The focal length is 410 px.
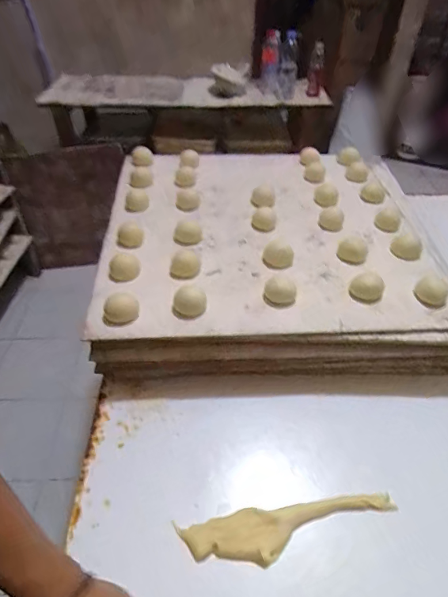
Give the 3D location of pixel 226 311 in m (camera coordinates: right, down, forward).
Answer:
(0.003, 0.020, 0.619)

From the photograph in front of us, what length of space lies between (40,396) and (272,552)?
375 mm

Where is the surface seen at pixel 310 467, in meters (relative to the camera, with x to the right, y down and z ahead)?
(0.118, 0.231, 0.559)

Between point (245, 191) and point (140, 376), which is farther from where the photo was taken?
point (245, 191)

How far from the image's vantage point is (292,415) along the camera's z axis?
1.991 feet

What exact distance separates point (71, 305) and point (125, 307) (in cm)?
8.1

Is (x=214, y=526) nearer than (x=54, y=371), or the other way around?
(x=214, y=526)

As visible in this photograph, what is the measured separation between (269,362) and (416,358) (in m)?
0.256

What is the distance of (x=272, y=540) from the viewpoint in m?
0.484

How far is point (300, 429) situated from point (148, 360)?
0.797ft

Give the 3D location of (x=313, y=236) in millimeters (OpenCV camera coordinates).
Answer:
(170, -117, 776)

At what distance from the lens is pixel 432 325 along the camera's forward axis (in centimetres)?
60.7

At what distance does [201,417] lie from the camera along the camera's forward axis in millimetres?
610

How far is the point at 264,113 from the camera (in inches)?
77.40

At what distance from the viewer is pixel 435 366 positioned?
2.266 feet

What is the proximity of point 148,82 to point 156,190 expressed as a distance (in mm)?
1241

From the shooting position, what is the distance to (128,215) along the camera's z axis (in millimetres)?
792

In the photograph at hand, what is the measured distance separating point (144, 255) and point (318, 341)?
0.340 m

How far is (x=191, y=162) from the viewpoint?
0.968 metres

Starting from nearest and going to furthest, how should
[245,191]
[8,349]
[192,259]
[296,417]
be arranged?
[8,349], [296,417], [192,259], [245,191]

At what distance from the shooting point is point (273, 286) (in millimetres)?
638

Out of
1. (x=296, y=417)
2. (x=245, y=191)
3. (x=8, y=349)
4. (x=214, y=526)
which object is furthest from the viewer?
(x=245, y=191)

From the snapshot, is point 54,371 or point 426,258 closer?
point 54,371
